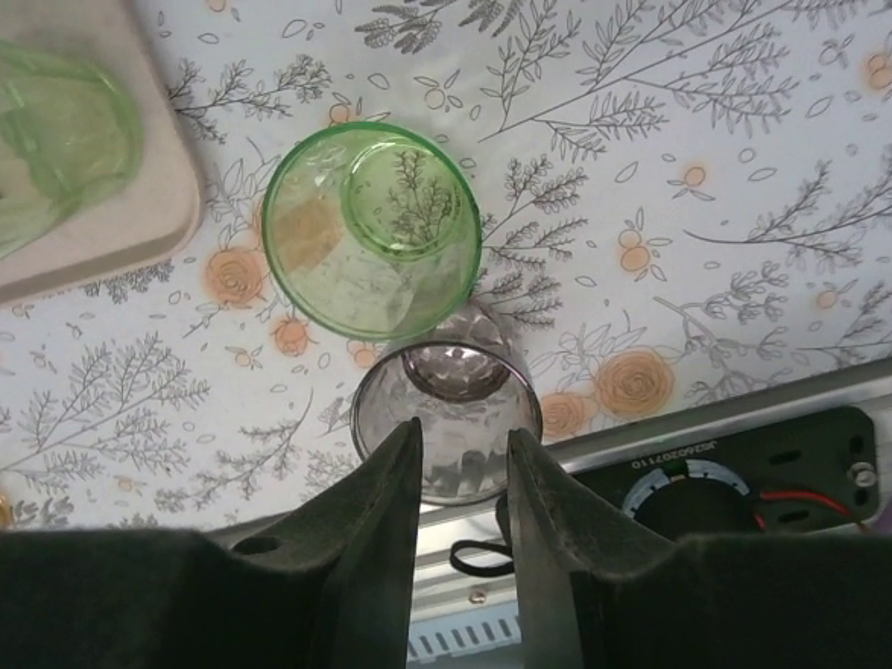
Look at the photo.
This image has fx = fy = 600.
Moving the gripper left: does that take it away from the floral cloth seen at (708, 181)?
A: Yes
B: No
A
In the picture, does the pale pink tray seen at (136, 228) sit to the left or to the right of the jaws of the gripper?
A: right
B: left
B
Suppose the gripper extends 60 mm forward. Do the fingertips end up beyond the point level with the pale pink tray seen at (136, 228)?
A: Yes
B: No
B
